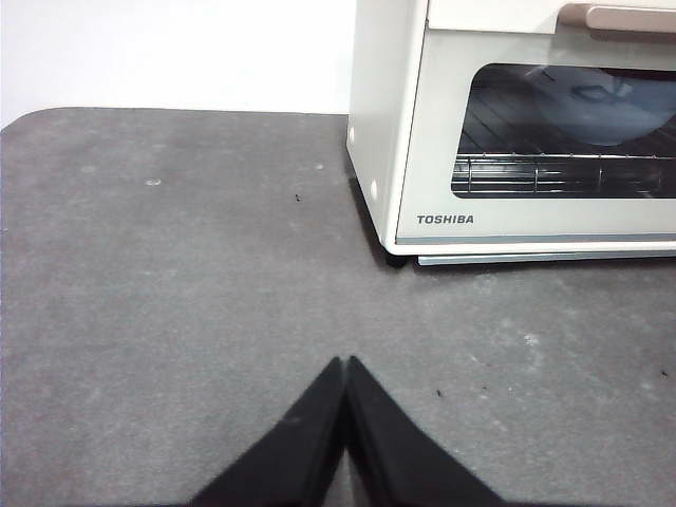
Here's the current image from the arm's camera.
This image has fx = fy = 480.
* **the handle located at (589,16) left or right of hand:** Right
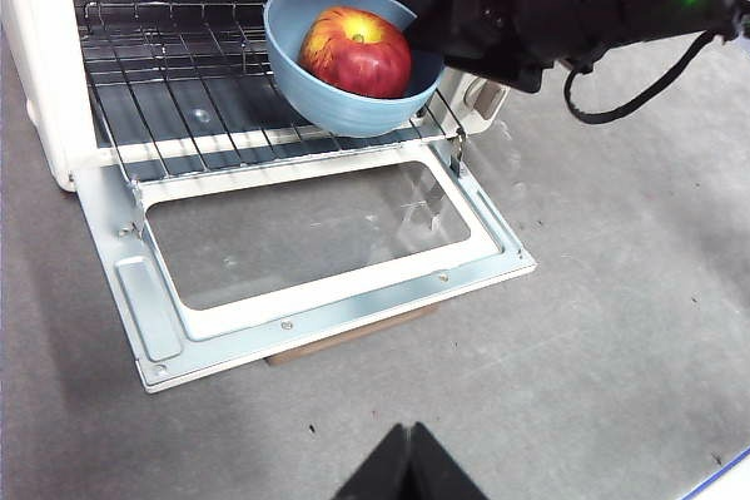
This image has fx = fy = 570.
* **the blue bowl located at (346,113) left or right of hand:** Left
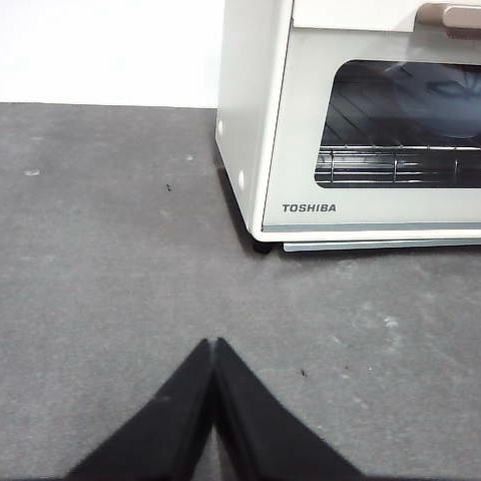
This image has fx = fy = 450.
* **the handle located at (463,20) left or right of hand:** Right
